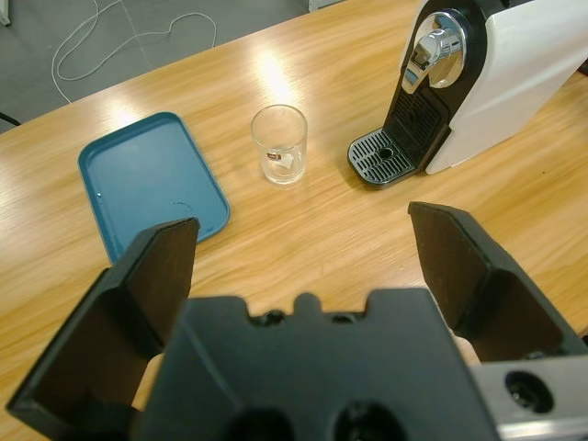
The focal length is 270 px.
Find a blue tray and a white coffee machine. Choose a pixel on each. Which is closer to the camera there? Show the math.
Blue tray: at (148, 176), depth ~ 41.3 cm
White coffee machine: at (484, 62), depth ~ 23.5 cm
Depths: 23.5 < 41.3
Closer to the camera: white coffee machine
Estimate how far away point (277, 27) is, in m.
0.52
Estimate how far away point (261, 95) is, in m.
0.47
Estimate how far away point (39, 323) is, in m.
0.34
